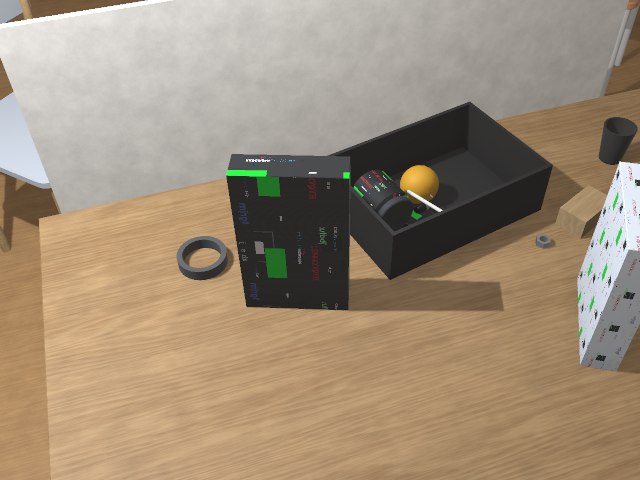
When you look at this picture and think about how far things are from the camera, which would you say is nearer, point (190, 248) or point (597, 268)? Point (597, 268)
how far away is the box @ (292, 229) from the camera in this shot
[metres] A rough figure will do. About 1.1 m
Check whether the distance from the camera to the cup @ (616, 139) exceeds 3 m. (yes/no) No
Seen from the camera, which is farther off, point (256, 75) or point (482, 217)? Point (256, 75)
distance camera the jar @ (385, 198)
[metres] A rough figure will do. About 1.3 m
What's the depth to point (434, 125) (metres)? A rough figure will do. About 1.5 m
